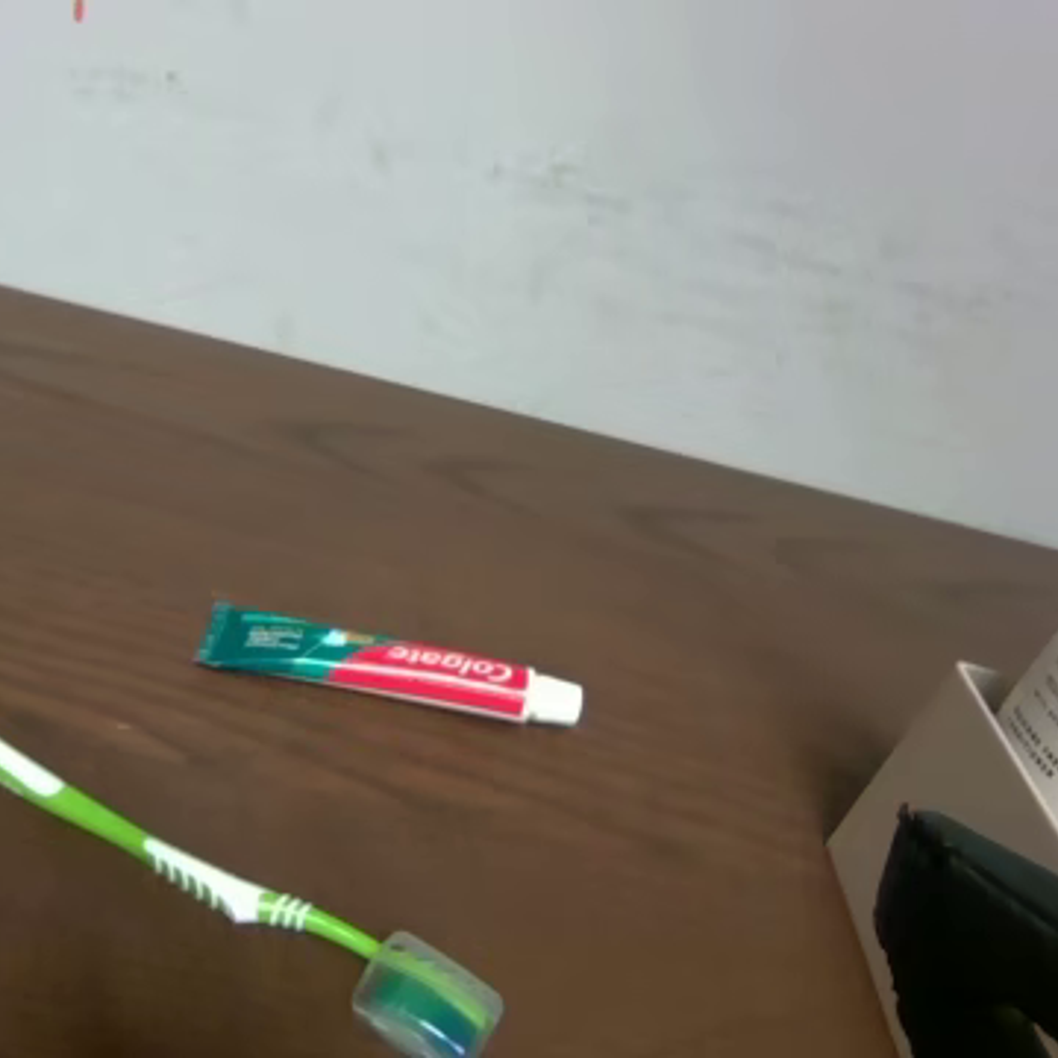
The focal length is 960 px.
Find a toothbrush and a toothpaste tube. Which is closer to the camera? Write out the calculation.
Toothbrush: at (430, 1003), depth ≈ 25.2 cm
Toothpaste tube: at (271, 645), depth ≈ 36.1 cm
Depths: 25.2 < 36.1
Answer: toothbrush
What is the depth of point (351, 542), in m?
0.453
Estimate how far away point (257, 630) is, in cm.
36.4
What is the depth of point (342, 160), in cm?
55.0
